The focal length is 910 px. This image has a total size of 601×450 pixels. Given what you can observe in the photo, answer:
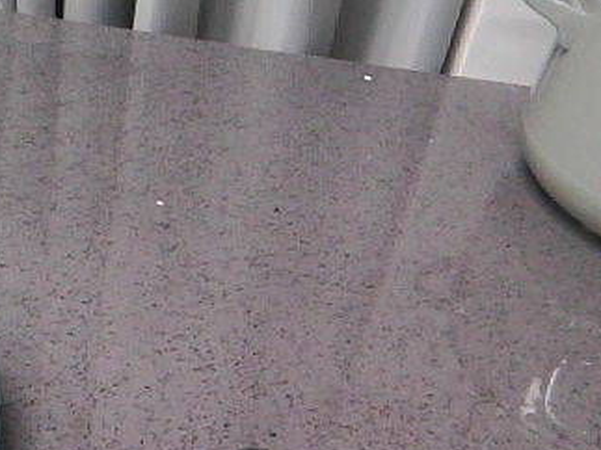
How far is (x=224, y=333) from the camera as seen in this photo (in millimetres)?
436

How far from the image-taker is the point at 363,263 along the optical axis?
1.677ft

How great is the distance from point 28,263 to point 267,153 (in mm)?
197

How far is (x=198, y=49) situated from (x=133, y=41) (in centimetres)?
5.0

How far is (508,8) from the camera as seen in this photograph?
0.736 metres

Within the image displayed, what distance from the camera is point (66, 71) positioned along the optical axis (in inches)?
24.87

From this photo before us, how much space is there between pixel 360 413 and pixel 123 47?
38.3 cm

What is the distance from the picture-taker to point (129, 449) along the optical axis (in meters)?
0.363

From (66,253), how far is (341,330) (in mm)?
146

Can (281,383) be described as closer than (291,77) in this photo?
Yes

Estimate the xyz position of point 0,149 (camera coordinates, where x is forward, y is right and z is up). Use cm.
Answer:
(53.1, -17.7, 4.5)

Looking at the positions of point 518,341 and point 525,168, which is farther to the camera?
point 525,168

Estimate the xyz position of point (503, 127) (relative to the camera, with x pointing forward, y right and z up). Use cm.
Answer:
(70.1, 15.1, 7.2)

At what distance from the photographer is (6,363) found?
1.271 feet

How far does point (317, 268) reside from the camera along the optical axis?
499mm

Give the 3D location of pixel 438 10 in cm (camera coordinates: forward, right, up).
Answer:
(73.6, 10.7, 16.7)

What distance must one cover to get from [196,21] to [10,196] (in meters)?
0.310

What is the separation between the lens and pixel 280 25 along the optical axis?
74.4 cm

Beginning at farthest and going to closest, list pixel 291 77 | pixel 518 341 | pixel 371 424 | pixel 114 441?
pixel 291 77 > pixel 518 341 > pixel 371 424 > pixel 114 441

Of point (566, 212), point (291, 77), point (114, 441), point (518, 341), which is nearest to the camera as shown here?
point (114, 441)

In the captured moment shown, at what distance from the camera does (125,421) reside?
37.5cm

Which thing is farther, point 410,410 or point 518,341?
point 518,341

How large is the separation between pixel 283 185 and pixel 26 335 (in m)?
0.211
